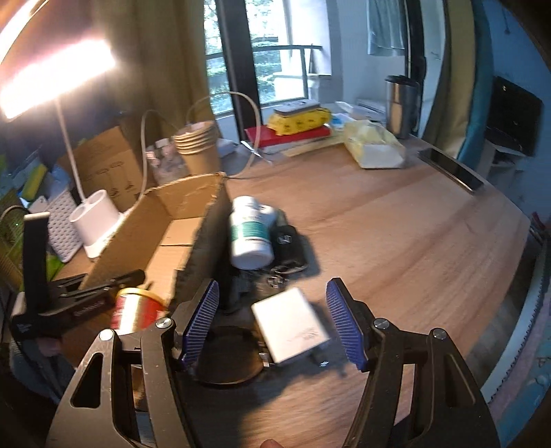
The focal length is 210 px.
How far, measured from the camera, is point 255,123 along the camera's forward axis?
1.922ft

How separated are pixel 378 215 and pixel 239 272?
20.0 cm

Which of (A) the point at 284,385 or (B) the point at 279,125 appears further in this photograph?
(B) the point at 279,125

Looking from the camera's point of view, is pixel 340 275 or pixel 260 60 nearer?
pixel 340 275

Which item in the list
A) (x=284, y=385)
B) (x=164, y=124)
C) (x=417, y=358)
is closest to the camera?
(x=417, y=358)

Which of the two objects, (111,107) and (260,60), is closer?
(111,107)

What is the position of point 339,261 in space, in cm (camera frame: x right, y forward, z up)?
(7.5, 22.7, -4.0)

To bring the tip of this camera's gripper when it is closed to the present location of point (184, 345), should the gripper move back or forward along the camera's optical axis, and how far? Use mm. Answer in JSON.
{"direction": "back", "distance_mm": 62}

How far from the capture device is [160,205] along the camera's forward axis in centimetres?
29.1

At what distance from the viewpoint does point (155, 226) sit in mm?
278

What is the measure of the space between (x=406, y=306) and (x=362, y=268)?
67 millimetres

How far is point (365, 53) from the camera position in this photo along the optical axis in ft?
5.247

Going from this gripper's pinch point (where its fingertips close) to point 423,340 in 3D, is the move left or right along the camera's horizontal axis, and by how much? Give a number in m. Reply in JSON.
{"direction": "right", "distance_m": 0.061}

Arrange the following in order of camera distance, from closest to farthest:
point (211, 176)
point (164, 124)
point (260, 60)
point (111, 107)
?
1. point (211, 176)
2. point (111, 107)
3. point (164, 124)
4. point (260, 60)

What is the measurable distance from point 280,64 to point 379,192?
2.353 metres

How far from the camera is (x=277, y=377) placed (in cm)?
14.6

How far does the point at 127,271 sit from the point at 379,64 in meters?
2.774

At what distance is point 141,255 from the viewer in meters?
0.245

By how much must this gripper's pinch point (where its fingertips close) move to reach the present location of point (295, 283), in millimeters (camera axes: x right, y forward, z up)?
(24, 86, -23)

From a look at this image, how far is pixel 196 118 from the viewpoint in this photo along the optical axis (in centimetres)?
43.4

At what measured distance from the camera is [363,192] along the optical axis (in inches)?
12.19

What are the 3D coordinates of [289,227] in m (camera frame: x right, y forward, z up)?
(0.020, 0.252, -0.003)

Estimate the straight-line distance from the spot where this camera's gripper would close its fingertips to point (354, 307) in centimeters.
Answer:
5.7

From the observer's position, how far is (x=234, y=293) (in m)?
0.214

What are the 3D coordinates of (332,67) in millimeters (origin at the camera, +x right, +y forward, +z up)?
(631, 1693, 1649)

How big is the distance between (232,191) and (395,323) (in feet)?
1.017

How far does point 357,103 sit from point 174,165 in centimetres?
243.9
